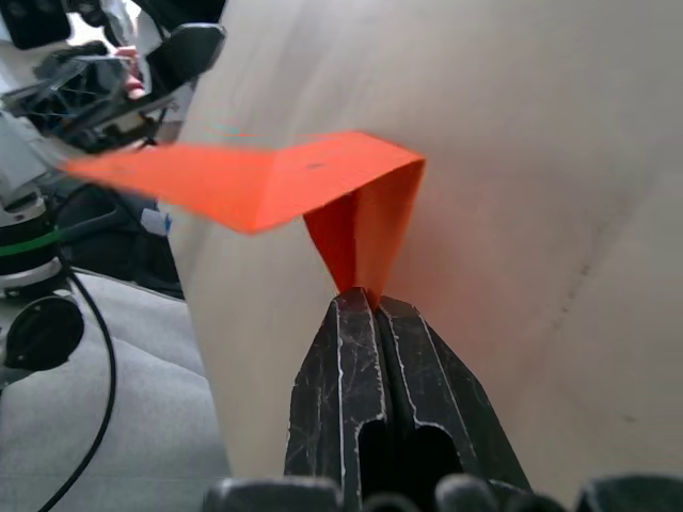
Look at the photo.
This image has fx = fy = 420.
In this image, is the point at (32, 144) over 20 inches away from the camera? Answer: Nope
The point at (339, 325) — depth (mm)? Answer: 74 millimeters
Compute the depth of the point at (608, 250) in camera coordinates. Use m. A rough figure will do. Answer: 0.10 meters
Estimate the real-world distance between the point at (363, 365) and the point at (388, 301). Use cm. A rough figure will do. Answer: 2 centimeters
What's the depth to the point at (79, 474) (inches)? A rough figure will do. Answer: 12 inches
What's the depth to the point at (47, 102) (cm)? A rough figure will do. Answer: 24 centimeters
